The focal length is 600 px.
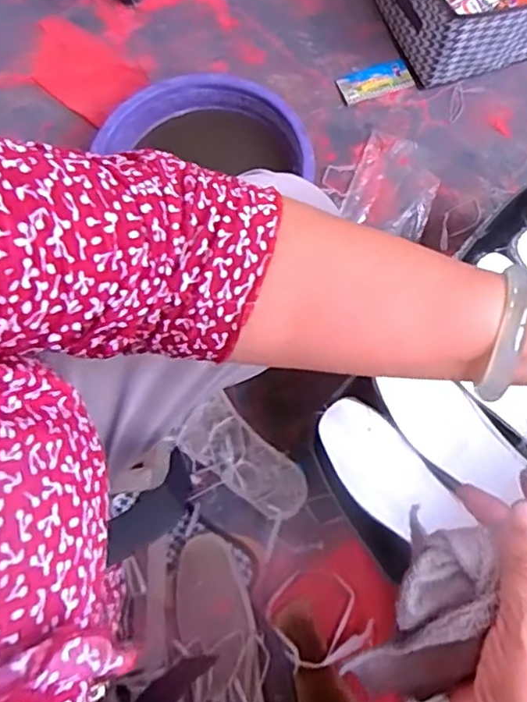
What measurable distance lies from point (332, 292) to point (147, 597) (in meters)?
0.605

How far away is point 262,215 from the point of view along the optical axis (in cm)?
31.7

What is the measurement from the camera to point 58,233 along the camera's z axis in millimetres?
259

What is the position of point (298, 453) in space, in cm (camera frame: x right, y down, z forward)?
(5.4, 11.8, 82.8)

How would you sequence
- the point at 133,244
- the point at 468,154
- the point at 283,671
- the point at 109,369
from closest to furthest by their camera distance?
the point at 133,244 < the point at 109,369 < the point at 283,671 < the point at 468,154

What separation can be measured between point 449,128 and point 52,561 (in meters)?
0.829

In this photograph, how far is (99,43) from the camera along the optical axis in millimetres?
970

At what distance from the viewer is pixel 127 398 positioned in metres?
0.453

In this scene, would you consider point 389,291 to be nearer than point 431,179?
Yes

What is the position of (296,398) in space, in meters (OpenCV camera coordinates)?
(0.050, 0.051, 0.832)

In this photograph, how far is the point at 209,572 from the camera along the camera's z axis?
800 millimetres

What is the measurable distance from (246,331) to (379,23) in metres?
0.829

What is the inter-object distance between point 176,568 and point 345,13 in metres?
0.864

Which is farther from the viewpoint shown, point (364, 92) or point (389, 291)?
point (364, 92)

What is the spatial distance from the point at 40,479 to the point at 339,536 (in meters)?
0.581

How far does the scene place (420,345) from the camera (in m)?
0.308

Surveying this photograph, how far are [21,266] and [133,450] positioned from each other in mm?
263

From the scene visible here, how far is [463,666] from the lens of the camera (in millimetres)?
325

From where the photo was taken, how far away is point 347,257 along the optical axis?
30.5 centimetres

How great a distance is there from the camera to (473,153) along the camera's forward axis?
34.59 inches

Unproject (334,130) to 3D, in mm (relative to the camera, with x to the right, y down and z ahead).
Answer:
(114, -356, 904)

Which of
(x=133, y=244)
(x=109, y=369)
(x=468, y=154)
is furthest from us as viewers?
(x=468, y=154)

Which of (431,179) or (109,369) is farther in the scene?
(431,179)
